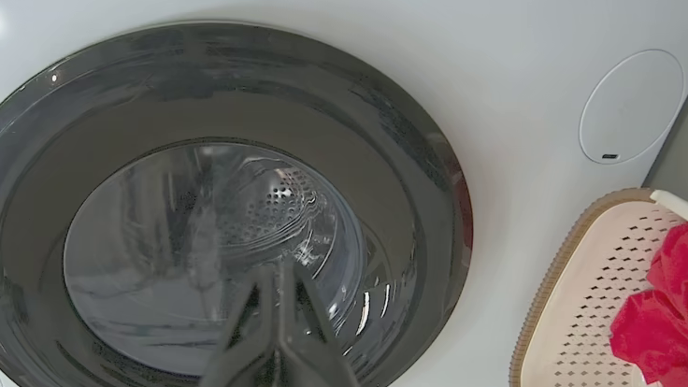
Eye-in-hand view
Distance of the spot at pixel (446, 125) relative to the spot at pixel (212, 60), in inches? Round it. 9in
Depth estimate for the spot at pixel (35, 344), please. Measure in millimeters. 417mm
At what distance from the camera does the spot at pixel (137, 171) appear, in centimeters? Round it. 41cm
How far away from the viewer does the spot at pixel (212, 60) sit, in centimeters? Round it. 35cm
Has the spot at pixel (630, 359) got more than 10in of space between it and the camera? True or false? true
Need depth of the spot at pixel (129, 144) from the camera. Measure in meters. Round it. 0.36m
